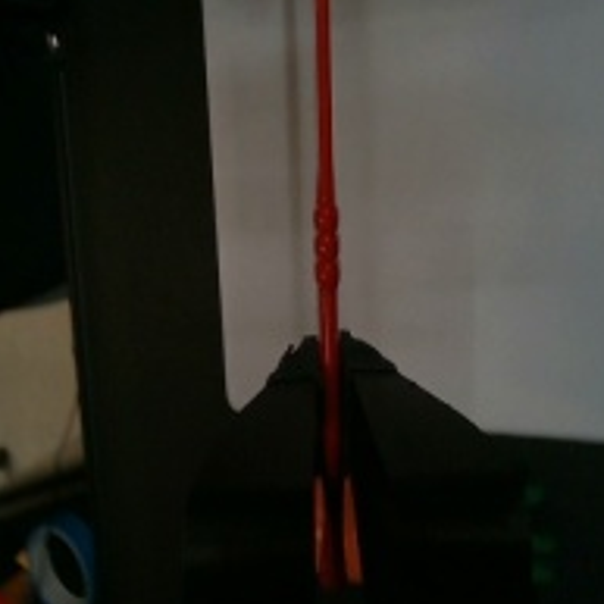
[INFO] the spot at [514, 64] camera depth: 20.9 cm
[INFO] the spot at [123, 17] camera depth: 28.3 cm
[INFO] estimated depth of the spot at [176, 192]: 28.3 cm
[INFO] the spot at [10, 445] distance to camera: 120.4 cm
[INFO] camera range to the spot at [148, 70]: 28.0 cm
